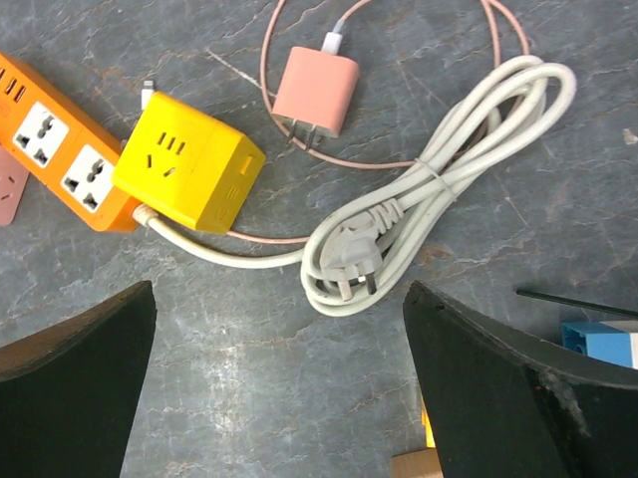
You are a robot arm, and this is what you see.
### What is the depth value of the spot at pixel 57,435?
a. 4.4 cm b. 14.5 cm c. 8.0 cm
c. 8.0 cm

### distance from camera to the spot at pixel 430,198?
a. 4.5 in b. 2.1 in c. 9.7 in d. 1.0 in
c. 9.7 in

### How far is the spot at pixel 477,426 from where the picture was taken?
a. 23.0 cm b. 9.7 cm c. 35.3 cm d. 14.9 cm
b. 9.7 cm

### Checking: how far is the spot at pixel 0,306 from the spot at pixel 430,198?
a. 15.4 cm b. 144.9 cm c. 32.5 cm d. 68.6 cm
c. 32.5 cm

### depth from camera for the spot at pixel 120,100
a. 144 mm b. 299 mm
b. 299 mm

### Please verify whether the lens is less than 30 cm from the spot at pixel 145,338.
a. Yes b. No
a. Yes

